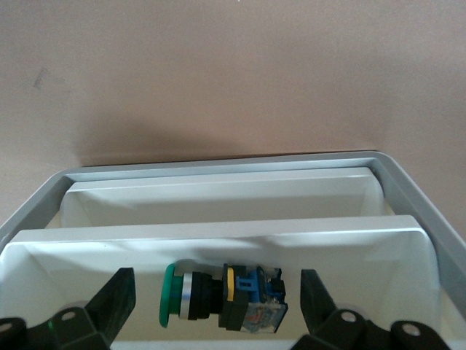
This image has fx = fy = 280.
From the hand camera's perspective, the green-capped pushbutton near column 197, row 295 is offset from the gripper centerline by 1 centimetre down.
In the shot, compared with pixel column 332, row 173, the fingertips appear lower.
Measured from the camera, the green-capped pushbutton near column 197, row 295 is 17 centimetres away.
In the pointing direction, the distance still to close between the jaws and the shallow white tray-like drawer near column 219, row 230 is 1 centimetre.
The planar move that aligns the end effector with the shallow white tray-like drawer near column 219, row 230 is 0 centimetres to the right and 3 centimetres up.
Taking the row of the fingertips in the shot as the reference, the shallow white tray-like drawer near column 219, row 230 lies above it.
